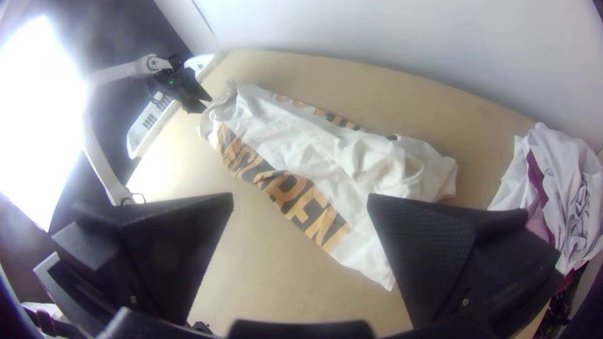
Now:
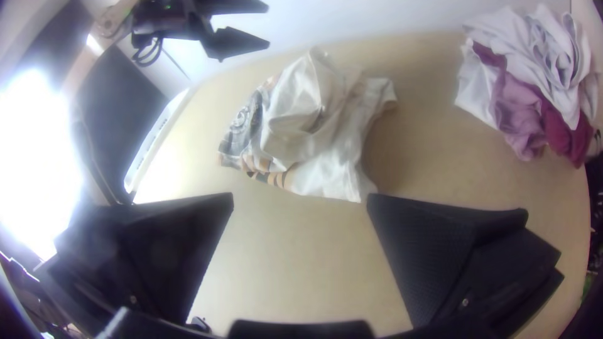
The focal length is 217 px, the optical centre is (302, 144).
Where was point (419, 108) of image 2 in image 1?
[458, 198]
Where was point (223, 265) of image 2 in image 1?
[236, 287]
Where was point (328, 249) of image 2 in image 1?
[339, 306]
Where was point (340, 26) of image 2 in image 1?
[402, 47]
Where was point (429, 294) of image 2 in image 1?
on the gripper
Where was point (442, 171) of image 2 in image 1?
hidden
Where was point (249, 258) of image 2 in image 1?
[264, 291]
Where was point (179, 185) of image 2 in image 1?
[191, 179]
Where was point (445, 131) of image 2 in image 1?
hidden
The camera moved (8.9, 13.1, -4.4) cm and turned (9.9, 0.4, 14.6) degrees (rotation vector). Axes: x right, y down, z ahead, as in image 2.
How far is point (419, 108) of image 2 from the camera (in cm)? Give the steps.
Match in image 1: (458, 198)
Lens distortion: too large to triangulate
Depth ≈ 31.9 cm
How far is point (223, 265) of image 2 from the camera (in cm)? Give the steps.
Match in image 1: (236, 287)
Lens distortion: too large to triangulate
Depth ≈ 31.4 cm
